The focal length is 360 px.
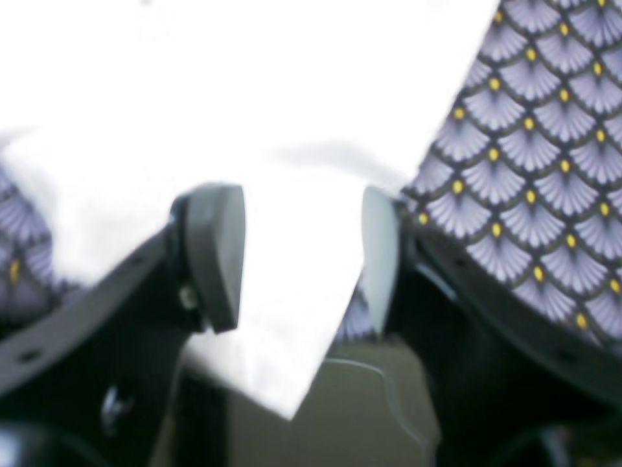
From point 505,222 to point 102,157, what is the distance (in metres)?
0.20

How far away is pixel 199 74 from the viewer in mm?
177

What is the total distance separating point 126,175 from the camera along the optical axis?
0.17 m

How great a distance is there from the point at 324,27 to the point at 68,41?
0.13 metres

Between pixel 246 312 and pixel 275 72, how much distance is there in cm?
12.0

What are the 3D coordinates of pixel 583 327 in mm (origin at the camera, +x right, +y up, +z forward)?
(133, -46, 175)

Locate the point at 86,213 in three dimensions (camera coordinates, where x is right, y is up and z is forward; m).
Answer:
(-0.106, 0.009, 0.164)

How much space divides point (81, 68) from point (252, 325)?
0.497 ft

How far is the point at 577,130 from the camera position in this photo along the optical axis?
192 mm

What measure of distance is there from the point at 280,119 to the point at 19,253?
0.14 metres

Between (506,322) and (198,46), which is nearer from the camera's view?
(506,322)

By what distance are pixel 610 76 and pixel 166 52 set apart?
0.24m

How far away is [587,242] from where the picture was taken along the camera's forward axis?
18.3 centimetres

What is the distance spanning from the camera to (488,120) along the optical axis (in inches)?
7.43

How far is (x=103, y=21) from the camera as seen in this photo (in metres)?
0.18

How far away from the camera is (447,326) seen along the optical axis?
0.07 metres

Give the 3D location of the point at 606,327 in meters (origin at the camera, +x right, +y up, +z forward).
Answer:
(0.144, -0.046, 0.176)

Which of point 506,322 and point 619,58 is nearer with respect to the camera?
point 506,322

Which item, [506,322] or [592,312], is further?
[592,312]

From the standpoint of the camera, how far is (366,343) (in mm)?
170

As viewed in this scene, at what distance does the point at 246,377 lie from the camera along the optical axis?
162mm
